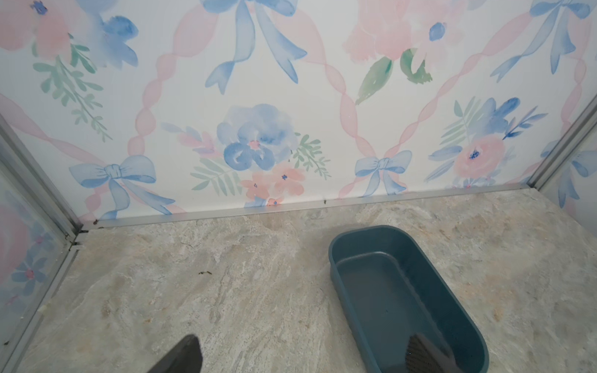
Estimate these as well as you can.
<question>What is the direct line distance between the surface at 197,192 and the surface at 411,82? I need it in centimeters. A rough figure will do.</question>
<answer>49 cm</answer>
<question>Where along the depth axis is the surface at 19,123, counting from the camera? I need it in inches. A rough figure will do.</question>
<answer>16 in</answer>
